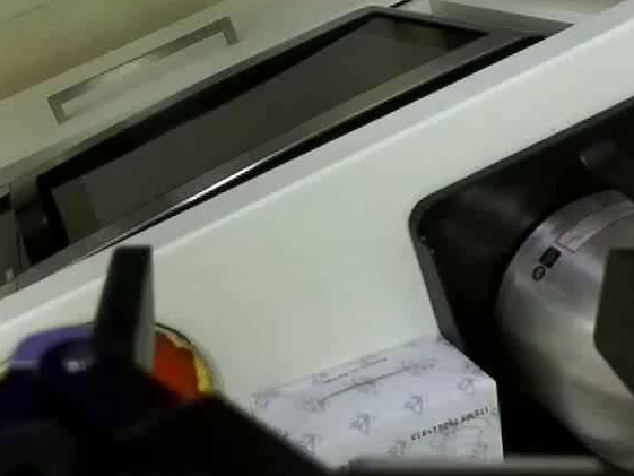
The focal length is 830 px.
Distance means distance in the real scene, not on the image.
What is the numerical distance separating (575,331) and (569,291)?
0.092 ft

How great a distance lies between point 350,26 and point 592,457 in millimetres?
547

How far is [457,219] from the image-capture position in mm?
582

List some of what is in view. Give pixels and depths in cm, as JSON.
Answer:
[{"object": "coffee machine", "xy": [575, 274], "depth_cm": 56.7}]

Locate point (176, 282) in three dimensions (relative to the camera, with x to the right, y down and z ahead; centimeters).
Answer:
(-9.1, 2.8, 53.1)

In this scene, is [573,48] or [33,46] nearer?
[573,48]

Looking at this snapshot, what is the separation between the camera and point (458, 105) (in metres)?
0.565

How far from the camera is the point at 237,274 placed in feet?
1.790

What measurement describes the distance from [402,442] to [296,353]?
0.092 m

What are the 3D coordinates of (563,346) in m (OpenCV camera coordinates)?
(0.155, 0.068, 0.559)

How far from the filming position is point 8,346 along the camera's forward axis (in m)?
0.500

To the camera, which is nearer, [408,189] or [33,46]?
[408,189]

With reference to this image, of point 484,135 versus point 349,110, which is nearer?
point 484,135

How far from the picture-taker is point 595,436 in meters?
0.559

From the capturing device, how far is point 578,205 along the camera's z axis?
0.597 meters

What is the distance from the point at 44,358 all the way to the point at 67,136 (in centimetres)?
84.8

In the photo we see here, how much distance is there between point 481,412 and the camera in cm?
56.5

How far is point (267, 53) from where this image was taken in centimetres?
92.5
